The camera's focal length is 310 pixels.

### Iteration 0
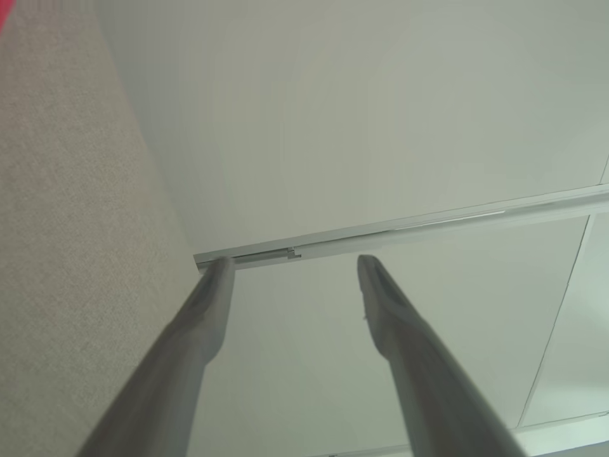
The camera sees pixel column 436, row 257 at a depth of 77.9 cm.
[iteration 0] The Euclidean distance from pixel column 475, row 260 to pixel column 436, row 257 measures 10.4 cm.

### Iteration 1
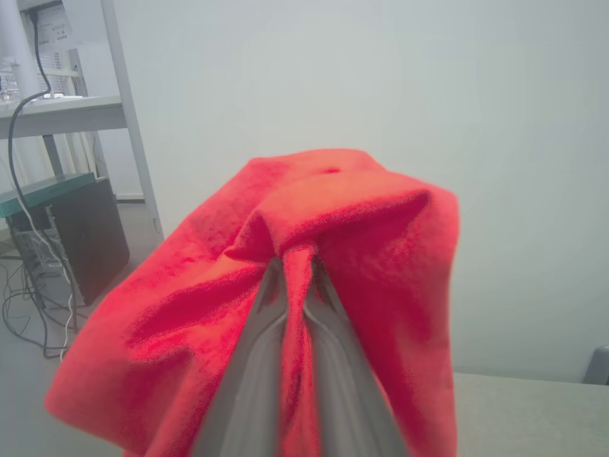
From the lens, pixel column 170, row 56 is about 53.4 cm away.
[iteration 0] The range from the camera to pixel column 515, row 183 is 68.5 cm.
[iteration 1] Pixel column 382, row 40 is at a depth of 47.4 cm.
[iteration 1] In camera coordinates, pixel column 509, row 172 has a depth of 51.6 cm.
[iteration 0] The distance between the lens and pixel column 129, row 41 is 50.7 cm.
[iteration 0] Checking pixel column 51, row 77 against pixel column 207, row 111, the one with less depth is pixel column 51, row 77.
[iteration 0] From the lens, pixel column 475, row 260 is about 78.9 cm away.
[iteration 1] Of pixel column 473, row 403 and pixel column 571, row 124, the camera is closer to pixel column 473, row 403.
